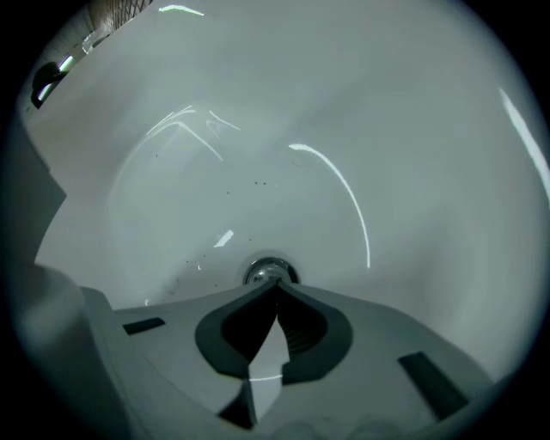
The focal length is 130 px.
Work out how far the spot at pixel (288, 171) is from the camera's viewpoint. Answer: around 16.1 cm
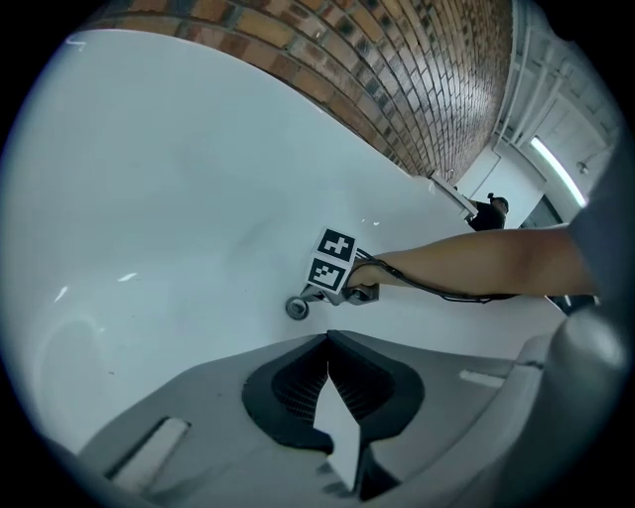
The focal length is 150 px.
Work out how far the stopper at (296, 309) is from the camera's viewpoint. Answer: around 36.3 cm
